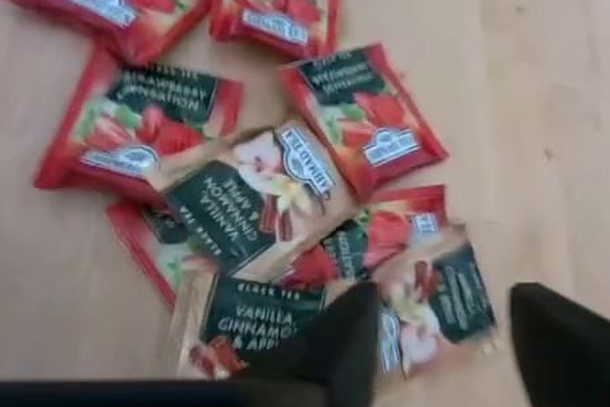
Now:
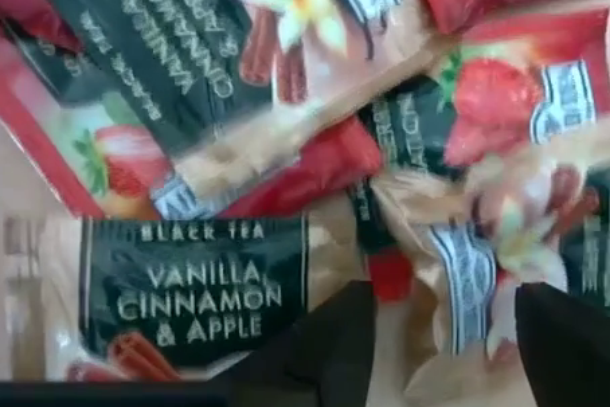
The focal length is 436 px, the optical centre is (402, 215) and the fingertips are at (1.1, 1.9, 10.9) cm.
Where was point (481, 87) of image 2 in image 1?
[380, 226]
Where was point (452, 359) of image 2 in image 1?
[387, 374]
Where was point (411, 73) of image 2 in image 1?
[344, 219]
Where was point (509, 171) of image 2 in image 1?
[394, 268]
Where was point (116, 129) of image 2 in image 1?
[193, 256]
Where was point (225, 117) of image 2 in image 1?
[253, 251]
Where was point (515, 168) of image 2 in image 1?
[397, 266]
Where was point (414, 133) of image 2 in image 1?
[346, 251]
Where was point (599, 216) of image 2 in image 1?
[444, 284]
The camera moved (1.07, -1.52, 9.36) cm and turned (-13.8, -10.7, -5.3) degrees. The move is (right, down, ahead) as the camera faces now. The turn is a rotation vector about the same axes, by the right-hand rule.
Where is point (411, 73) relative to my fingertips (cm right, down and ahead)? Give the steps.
In image 1: (344, 219)
Lens distortion: small, but there's too little parallax to triangulate reliably
Depth ≈ 9.8 cm
Right of the camera = (x − centre x) × depth / focal length = (411 − 402) × 9.8 / 436 = 0.2 cm
Down from the camera = (y − centre y) × depth / focal length = (73 − 215) × 9.8 / 436 = -3.2 cm
From the fingertips = (right, down, depth) − fingertips = (0.2, -3.2, 9.8) − (1.1, 1.9, 10.9) = (-0.9, -5.1, -1.1) cm
Between the fingers? no
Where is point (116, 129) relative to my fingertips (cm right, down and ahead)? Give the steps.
In image 1: (193, 256)
Lens distortion: small
With the camera's turn undone = (193, 256) rotated by (13.8, 10.7, 5.3) degrees = (286, 136)
Parallax in x = 286 − 116 = 170 px
Pixels from centre = 286 − 402 = -116 px
Depth = (focal length × move right − pixels from centre × move ahead) / parallax = (436 × 1.07 − (-116) × 9.36) / 170 = (466.52 − (-1085.76)) / 170 = 1552.28 / 170 = 9.1 cm
Right of the camera = (x − centre x) × depth / focal length = (116 − 402) × 9.1 / 436 = -6.0 cm
Down from the camera = (y − centre y) × depth / focal length = (129 − 215) × 9.1 / 436 = -1.8 cm
From the fingertips = (right, down, depth) − fingertips = (-6.0, -1.8, 9.1) − (1.1, 1.9, 10.9) = (-7.1, -3.7, -1.8) cm
Between the fingers? no
